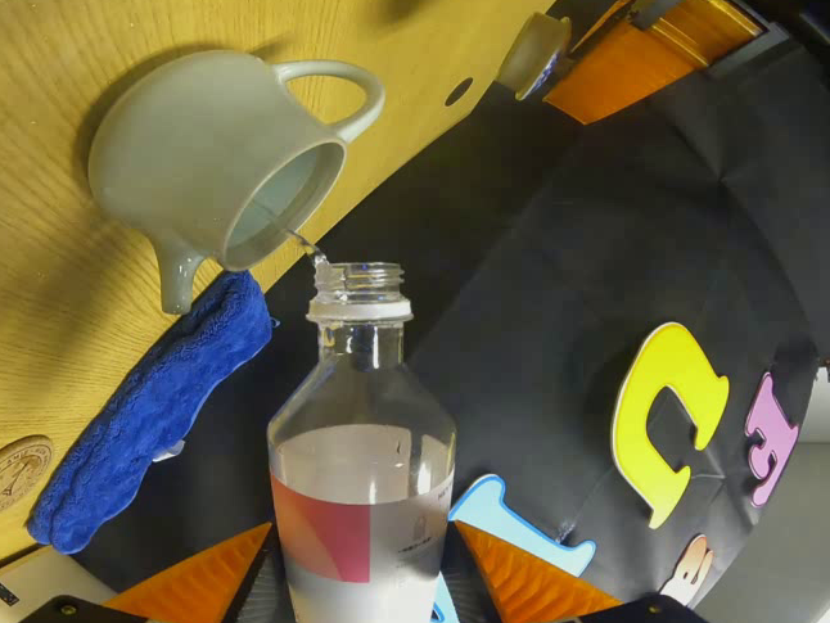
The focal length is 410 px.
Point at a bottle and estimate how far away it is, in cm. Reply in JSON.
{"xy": [360, 433], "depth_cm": 10.1}
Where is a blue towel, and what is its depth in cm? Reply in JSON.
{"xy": [108, 465], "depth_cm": 29.5}
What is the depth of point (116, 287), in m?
0.185
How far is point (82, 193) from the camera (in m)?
0.112
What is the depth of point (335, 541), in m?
0.100
